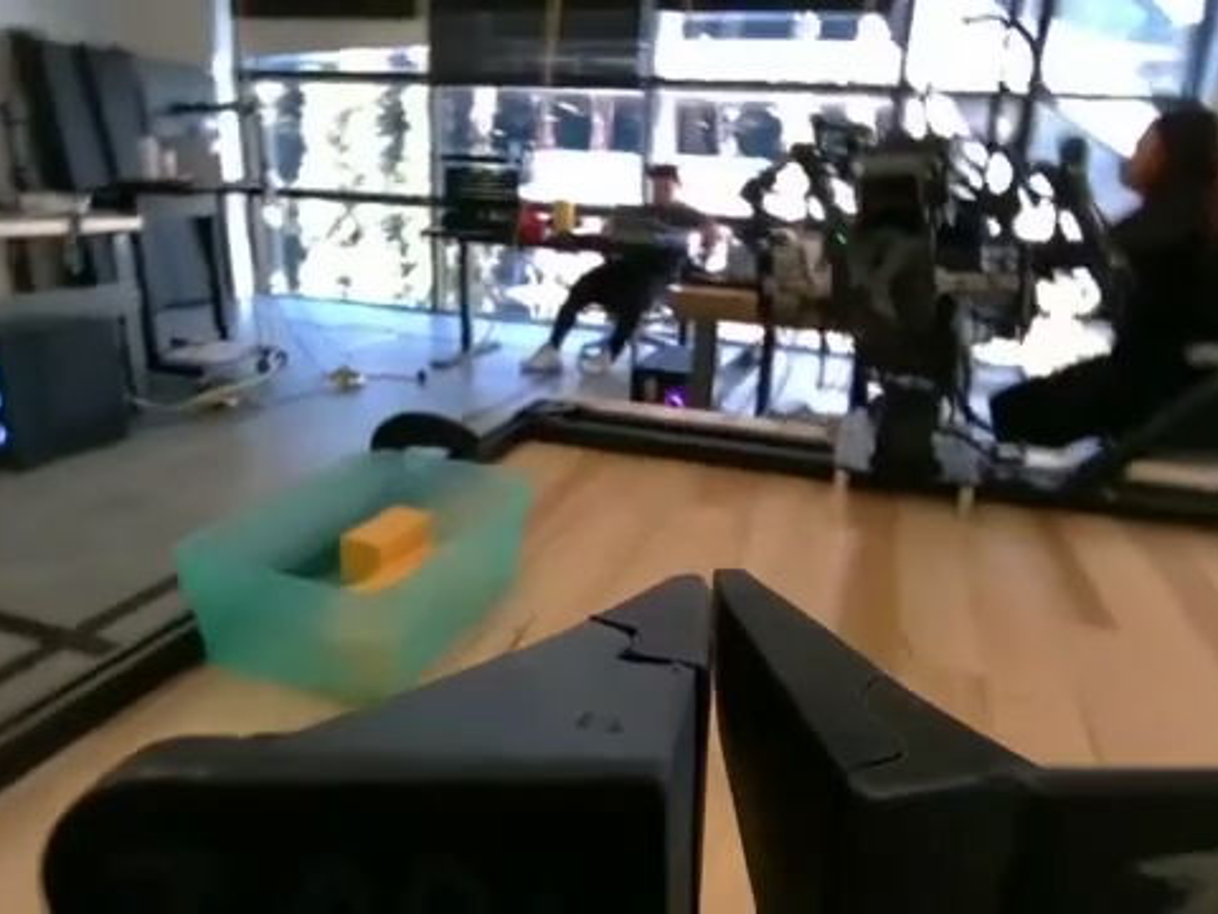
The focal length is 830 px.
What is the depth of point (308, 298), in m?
4.768
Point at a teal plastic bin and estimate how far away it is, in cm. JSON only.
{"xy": [338, 643], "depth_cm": 36.9}
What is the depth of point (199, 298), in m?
4.124
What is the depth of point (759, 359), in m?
3.335
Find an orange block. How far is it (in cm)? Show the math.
Pixel: (379, 544)
Endpoints: (341, 563), (429, 518)
Span in the image = √((429 - 341)² + (563 - 518)²) = 99 px
Actual span ≈ 6.1 cm
Depth = focal length · actual span / span in the image = 830 · 6.1 / 99 = 51.1 cm
